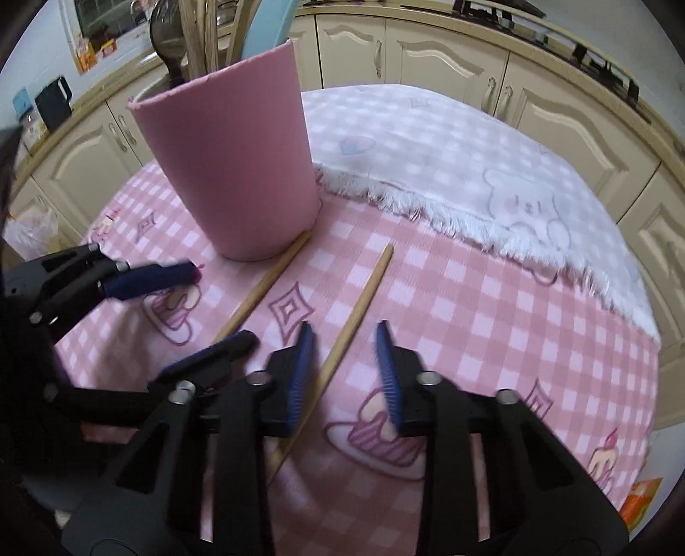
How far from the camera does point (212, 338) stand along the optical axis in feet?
0.426

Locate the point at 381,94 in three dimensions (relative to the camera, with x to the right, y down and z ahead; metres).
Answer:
(0.041, -0.194, 0.258)

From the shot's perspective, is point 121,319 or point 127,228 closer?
point 121,319

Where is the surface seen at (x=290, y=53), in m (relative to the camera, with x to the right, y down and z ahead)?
(-0.023, -0.088, 0.083)

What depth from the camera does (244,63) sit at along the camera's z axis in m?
0.067

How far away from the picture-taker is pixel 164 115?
6.8 cm

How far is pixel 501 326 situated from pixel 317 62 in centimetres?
123.4

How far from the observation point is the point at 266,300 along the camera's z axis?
14.1cm

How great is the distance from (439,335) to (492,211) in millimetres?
98

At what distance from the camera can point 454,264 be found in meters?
0.145

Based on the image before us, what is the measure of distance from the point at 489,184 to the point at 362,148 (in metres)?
0.105

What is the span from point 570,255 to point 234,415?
0.205 m

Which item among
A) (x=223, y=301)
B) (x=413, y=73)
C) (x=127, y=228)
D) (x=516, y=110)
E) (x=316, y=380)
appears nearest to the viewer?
(x=316, y=380)

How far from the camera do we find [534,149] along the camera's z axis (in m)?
0.203

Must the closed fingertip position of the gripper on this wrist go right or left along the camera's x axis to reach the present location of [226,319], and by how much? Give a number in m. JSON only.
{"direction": "left", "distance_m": 0.068}

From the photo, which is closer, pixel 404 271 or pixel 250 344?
pixel 250 344

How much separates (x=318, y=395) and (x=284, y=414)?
0.051 meters

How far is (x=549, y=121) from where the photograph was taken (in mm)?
388

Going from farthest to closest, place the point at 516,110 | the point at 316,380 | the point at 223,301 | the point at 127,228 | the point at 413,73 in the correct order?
the point at 413,73 → the point at 516,110 → the point at 127,228 → the point at 223,301 → the point at 316,380

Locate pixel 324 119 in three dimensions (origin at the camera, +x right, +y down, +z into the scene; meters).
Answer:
(-0.020, -0.142, 0.233)

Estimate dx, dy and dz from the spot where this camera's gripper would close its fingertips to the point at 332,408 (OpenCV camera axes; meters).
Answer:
(-0.007, 0.031, -0.019)

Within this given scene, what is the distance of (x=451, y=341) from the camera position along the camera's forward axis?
0.123 m

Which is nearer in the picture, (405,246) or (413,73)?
(405,246)

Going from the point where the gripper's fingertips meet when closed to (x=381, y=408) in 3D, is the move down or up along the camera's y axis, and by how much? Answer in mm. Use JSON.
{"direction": "down", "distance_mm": 31}

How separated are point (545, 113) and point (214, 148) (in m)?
0.646

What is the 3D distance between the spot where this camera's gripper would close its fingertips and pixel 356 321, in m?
0.009

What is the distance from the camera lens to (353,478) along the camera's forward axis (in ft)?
0.299
